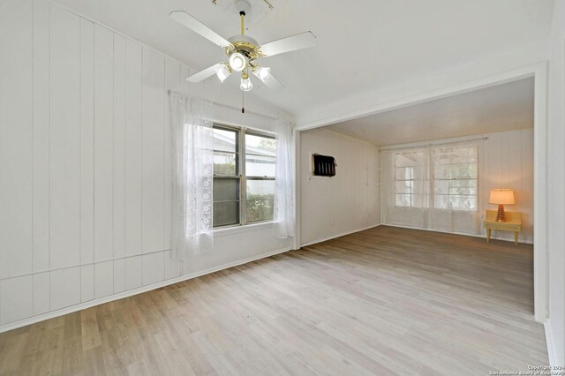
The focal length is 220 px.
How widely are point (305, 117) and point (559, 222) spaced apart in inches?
138

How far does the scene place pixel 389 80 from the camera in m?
2.94

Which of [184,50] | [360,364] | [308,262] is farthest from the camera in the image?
[308,262]

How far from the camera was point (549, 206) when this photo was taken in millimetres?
1938

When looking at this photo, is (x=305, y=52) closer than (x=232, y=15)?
No

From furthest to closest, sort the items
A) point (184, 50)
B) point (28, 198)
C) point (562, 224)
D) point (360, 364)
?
point (184, 50) > point (28, 198) > point (360, 364) > point (562, 224)

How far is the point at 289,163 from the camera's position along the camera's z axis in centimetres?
417

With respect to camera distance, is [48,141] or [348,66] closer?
[48,141]

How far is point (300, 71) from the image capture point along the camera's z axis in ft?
9.89

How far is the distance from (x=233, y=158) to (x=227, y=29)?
1.79 meters

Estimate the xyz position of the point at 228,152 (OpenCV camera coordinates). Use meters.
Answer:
(-0.88, -0.58, 3.59)

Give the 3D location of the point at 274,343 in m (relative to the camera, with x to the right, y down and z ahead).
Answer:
(-0.06, 1.26, 1.80)

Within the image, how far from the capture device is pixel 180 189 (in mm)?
2900

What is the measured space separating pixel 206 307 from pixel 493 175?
6594 mm

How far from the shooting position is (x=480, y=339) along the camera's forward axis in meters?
1.82

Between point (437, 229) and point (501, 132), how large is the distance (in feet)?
8.87

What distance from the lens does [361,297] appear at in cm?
254

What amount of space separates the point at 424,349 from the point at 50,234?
349cm

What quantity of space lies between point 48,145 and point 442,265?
17.1 feet

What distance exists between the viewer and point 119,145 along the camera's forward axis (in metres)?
2.58

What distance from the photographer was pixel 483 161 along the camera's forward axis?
5340 mm

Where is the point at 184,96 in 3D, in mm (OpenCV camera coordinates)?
(-1313, -1219, 2975)

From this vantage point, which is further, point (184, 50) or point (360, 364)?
point (184, 50)
